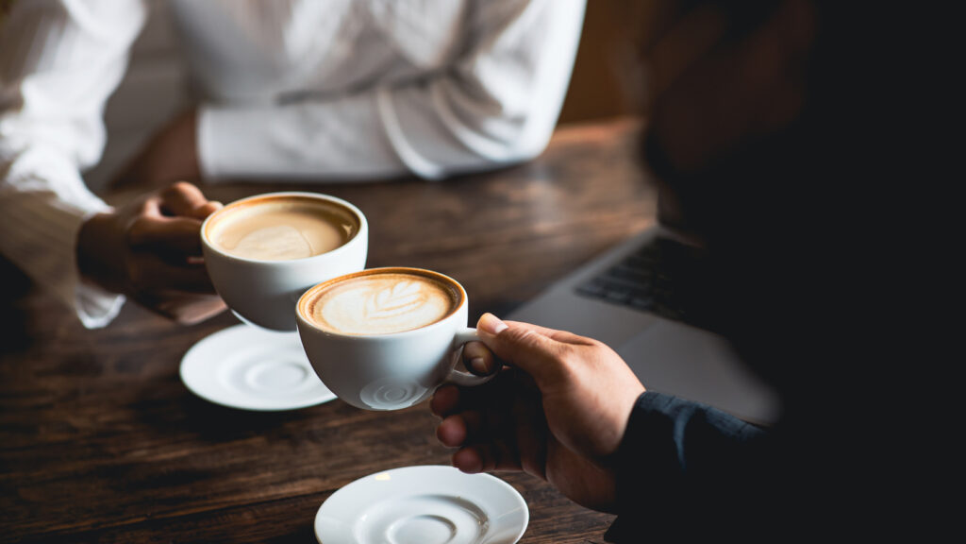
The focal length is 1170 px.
Let me know the depth of the laptop located at <654, 323>. Answer in centimetres. 85.4
How wide is the white coffee cup located at <391, 350>, so I know how far to open the claw (centimetres)? 11.0
Give me a length estimate for the espresso drink located at <380, 301>. Answer in centimetres. 9.7
Which would the camera see as farther away: the second white saucer located at <252, 371> or the espresso drink located at <380, 301>? second white saucer
How much distance lies between the espresso drink located at <380, 301> and the second white saucer located at <252, 371>, point to point (centimetres)? 18.1
